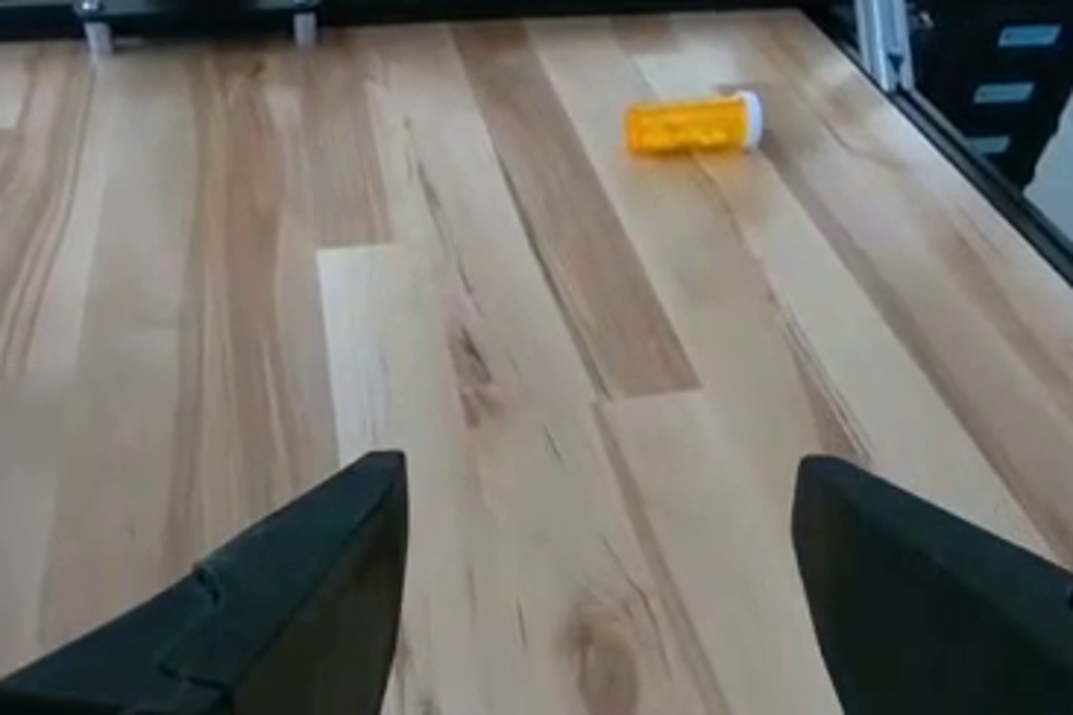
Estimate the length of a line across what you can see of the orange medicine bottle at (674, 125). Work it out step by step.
True size ≈ 6.5 cm
Opposite edges: (625, 128), (760, 120)
Size in the image = √((760 - 625)² + (128 - 120)²) = 135 px
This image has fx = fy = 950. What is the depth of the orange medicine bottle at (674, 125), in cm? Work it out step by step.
Depth = focal length · true size / size in the image = 950 · 6.5 / 135 = 45.7 cm
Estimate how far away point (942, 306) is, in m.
0.39
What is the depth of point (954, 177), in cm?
46.3
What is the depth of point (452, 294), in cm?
37.5
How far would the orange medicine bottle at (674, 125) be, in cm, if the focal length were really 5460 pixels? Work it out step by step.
Depth = focal length · true size / size in the image = 5460 · 6.5 / 135 = 262.9 cm
